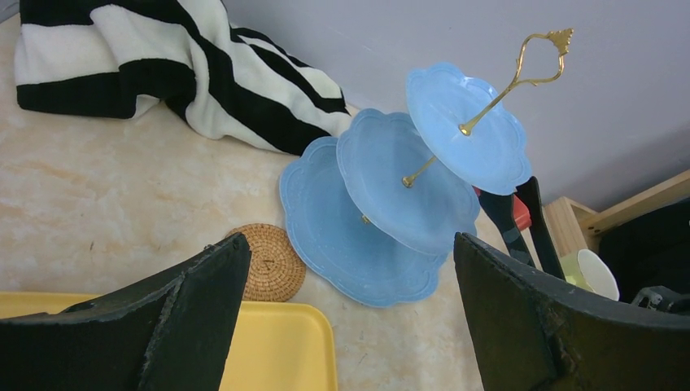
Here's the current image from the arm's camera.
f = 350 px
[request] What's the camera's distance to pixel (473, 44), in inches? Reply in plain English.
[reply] Pixel (473, 44) is at a depth of 22.1 in.
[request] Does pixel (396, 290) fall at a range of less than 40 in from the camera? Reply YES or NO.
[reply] YES.
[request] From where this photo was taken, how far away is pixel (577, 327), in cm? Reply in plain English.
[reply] The range from the camera to pixel (577, 327) is 6.7 cm.
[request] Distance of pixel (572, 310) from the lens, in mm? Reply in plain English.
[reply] In this image, the depth of pixel (572, 310) is roughly 70 mm.
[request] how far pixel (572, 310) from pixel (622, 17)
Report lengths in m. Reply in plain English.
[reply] The actual distance between pixel (572, 310) and pixel (622, 17) is close to 0.624 m.
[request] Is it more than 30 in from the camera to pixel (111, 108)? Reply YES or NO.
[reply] NO.
